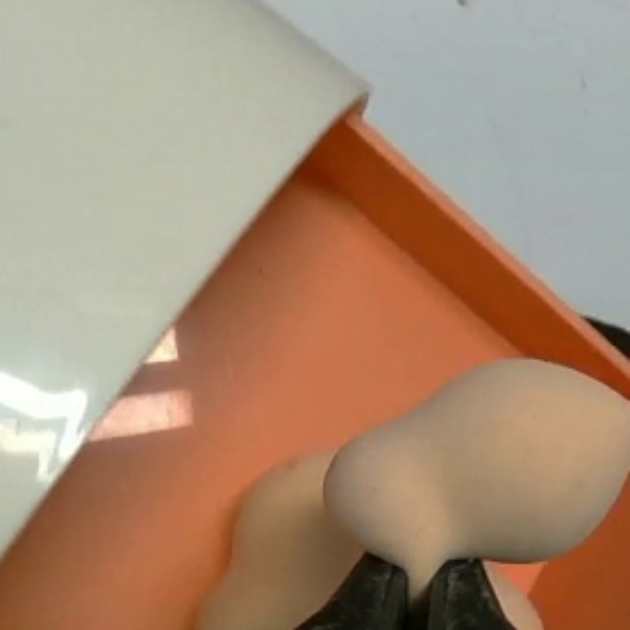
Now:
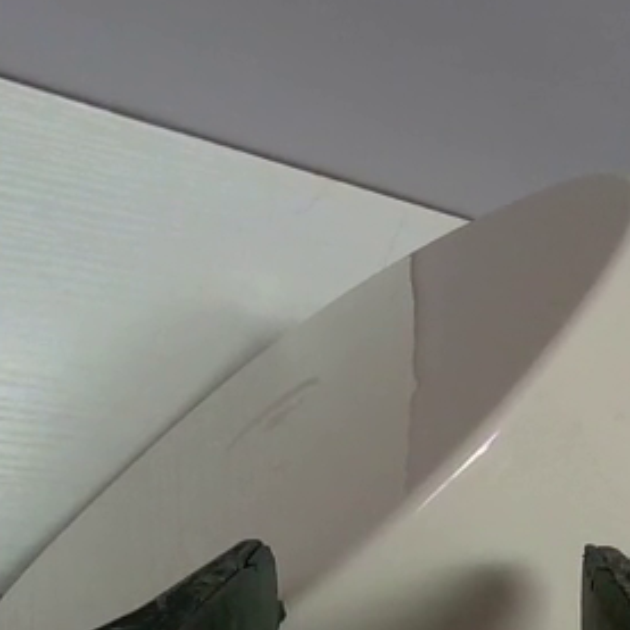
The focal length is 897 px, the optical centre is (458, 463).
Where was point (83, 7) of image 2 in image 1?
out of view
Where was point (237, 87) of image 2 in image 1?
out of view
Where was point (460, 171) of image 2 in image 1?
out of view
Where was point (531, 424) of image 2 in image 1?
out of view
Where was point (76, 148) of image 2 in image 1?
out of view
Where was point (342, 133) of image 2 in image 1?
out of view
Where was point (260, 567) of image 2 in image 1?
on the gripper
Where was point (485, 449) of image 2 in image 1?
out of view
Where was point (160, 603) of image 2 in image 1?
on the gripper
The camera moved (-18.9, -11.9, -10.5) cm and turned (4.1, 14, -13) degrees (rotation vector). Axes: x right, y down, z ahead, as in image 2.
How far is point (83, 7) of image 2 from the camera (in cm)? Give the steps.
In image 1: out of view, so can't triangulate
Depth ≈ 30.4 cm
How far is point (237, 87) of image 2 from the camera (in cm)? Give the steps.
In image 1: out of view, so can't triangulate
Depth ≈ 35.8 cm
